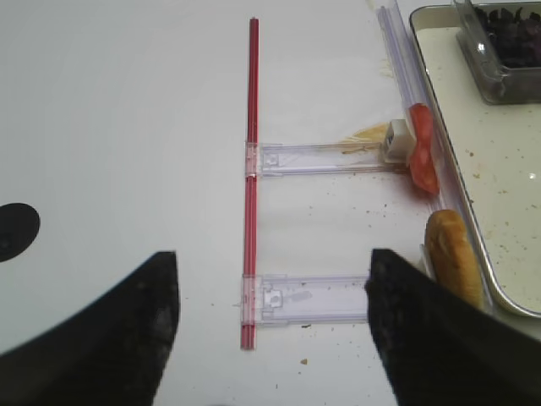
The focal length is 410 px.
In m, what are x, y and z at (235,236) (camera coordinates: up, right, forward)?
(-0.047, -0.032, 0.367)

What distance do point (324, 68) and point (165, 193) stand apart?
232 mm

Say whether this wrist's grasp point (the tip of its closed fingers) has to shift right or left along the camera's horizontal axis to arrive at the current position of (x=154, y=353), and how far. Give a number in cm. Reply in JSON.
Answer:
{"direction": "left", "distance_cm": 2.9}

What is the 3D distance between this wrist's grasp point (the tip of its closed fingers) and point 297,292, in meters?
0.224

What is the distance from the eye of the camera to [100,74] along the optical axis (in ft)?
1.611

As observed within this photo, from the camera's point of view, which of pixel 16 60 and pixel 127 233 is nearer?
pixel 127 233

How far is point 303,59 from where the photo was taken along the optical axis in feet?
1.608

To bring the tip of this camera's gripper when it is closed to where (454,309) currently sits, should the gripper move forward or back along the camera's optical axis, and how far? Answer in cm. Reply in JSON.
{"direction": "back", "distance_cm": 3.8}

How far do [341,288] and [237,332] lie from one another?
0.291 ft

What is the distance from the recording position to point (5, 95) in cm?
48.0

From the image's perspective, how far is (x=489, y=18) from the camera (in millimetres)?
460

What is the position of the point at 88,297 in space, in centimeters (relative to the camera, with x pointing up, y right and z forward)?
(-9.3, -15.0, 34.3)

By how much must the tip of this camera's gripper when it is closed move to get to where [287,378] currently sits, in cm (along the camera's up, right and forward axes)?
(-11.3, 1.1, 18.1)

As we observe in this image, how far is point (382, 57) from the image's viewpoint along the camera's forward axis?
48.5cm

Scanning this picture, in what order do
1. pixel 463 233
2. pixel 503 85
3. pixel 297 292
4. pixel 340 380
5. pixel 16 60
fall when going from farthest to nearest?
1. pixel 16 60
2. pixel 503 85
3. pixel 297 292
4. pixel 340 380
5. pixel 463 233

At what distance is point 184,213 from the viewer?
382 millimetres

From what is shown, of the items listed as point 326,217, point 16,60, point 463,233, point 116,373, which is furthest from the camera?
point 16,60

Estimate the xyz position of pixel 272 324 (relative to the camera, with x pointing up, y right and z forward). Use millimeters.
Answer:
(-109, 1, 323)

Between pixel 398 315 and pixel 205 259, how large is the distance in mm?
275

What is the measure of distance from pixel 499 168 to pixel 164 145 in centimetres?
32.6

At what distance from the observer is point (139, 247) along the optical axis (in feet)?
1.197

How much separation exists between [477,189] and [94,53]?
0.457 m

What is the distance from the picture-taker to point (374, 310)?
0.374 ft

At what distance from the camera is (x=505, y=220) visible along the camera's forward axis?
360 mm

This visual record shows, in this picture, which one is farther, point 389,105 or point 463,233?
point 389,105

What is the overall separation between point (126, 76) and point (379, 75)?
29.2 cm

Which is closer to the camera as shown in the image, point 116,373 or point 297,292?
point 116,373
